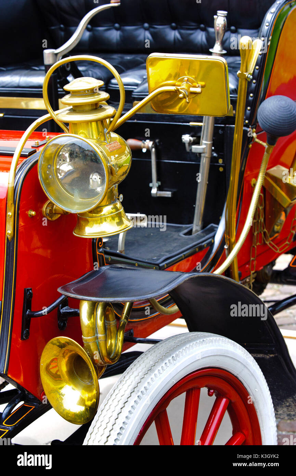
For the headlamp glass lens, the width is 0.17 meters.
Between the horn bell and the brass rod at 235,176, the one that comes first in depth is the horn bell.
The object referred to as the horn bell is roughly 0.20 meters long.
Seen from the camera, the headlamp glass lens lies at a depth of 1.63 meters.
